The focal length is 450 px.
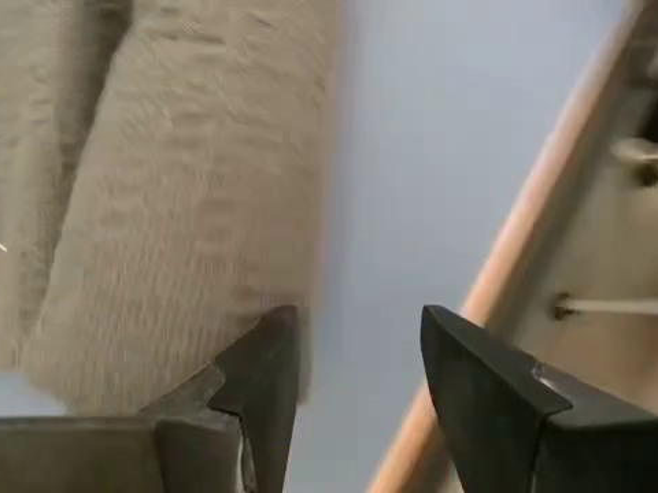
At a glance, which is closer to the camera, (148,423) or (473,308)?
(148,423)

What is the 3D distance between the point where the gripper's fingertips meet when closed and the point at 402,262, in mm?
60

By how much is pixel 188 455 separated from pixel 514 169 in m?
0.160

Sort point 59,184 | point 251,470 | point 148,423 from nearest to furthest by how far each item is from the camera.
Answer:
point 148,423 < point 251,470 < point 59,184

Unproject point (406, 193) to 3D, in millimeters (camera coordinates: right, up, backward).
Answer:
(28, 19, -163)

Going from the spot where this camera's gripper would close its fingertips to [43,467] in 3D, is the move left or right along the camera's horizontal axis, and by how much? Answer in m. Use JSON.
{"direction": "left", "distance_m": 0.031}

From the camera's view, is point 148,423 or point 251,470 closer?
point 148,423

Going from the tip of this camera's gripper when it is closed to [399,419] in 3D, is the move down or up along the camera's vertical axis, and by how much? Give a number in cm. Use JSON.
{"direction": "down", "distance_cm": 4.4}

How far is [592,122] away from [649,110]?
0.024 meters

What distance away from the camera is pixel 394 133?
0.530 ft

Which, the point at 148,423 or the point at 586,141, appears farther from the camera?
the point at 586,141

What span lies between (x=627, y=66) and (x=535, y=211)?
6.7 centimetres

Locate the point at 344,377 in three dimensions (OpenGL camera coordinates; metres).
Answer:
(0.006, -0.048, -0.162)

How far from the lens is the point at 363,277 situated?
0.162 metres

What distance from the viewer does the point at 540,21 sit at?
168 millimetres

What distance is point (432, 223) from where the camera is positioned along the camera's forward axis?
0.165 m

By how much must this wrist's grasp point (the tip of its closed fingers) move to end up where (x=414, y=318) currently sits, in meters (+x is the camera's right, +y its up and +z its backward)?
(0.024, -0.006, -0.056)

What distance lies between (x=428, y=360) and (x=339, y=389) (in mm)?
71

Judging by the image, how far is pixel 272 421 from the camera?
74mm

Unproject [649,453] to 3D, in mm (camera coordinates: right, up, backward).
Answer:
(30, -20, -42)

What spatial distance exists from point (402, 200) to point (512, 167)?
0.146ft

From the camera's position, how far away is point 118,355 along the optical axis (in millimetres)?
105

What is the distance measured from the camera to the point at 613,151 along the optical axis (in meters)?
0.173

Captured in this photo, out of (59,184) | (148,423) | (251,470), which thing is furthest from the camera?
(59,184)

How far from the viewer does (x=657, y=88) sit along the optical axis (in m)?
0.175

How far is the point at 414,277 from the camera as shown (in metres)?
0.165

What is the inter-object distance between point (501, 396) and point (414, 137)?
11.4cm
